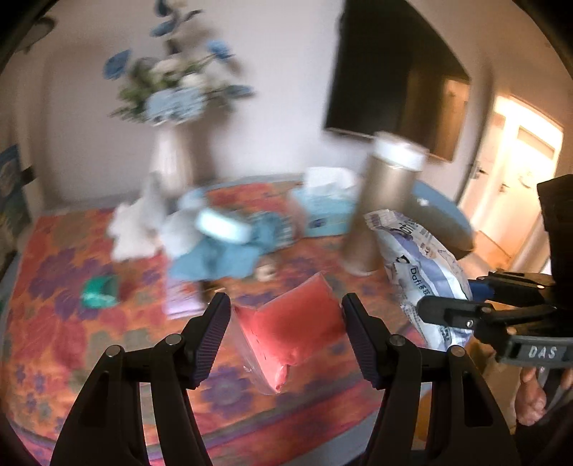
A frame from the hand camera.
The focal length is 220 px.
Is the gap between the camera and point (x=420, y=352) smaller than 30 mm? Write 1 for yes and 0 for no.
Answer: 0
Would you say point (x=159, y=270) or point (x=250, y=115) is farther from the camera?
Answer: point (x=250, y=115)
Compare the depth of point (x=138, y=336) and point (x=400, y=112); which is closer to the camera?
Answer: point (x=138, y=336)
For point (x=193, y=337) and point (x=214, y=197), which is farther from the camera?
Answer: point (x=214, y=197)
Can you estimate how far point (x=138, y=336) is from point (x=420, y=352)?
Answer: about 246 mm
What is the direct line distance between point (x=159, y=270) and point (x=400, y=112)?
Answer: about 744 mm
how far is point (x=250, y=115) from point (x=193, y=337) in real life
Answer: about 518 mm
